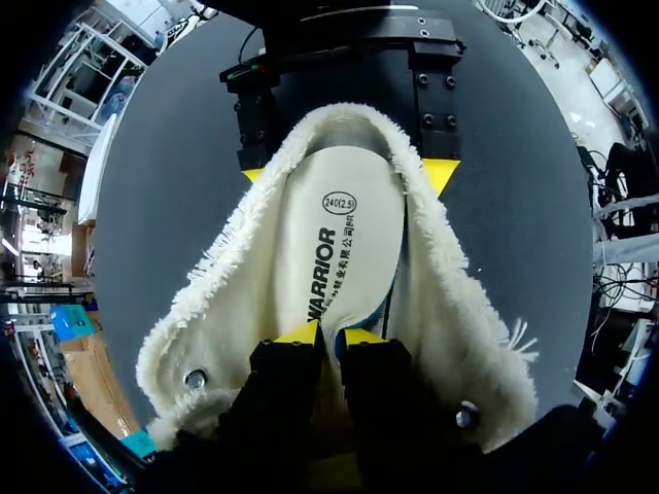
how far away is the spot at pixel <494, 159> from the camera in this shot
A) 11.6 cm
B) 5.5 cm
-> A) 11.6 cm
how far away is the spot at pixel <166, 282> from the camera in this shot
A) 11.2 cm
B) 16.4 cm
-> B) 16.4 cm
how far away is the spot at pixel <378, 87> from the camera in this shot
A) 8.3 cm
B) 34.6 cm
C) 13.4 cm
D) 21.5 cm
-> C) 13.4 cm
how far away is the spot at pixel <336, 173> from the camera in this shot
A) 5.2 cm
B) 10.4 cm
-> B) 10.4 cm
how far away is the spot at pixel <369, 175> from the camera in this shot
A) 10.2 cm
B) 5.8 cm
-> A) 10.2 cm
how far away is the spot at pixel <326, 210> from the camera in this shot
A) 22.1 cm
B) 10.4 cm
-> B) 10.4 cm
